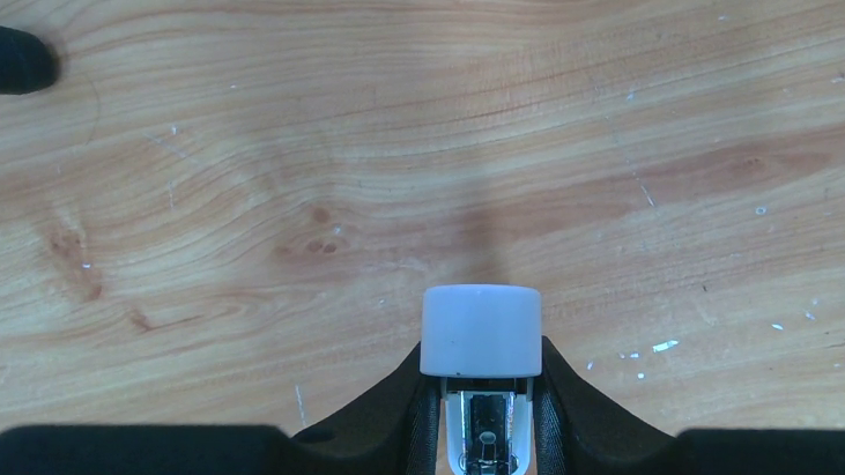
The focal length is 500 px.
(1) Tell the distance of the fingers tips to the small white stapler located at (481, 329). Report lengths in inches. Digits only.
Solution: 1.7
